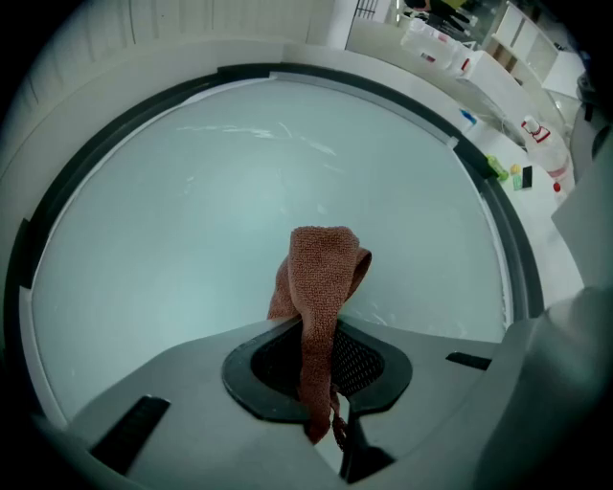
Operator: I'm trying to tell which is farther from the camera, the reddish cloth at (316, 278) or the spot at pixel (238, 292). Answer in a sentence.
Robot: The spot at pixel (238, 292) lies farther out.
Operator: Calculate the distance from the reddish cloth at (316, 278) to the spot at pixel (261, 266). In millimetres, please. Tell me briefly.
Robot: Roughly 69 mm.
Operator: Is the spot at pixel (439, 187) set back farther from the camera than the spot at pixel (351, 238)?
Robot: yes
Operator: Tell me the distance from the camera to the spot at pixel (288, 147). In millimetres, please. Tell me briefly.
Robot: Looks like 221 mm.
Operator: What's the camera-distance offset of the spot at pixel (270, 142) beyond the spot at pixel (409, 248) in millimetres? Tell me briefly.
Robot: by 59 mm
